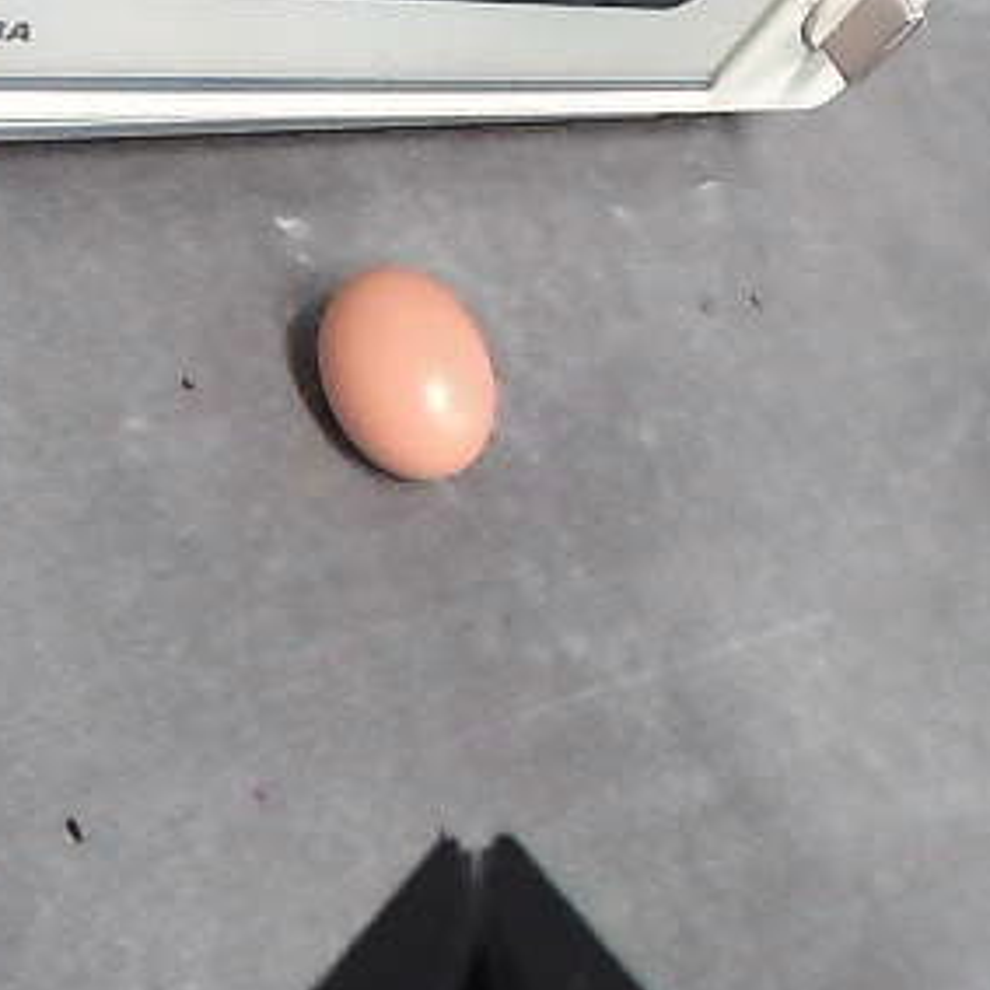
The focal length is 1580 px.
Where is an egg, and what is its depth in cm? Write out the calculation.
Location: (404, 358)
Opposite edges: (407, 271), (407, 477)
Apparent span = 477 - 271 = 206 px
Real span ~ 5.6 cm
Distance = focal length * real span / apparent span = 1580 * 5.6 / 206 = 43.0 cm
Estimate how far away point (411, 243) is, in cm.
47.4
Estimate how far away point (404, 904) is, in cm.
10.8
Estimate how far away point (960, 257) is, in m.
0.62
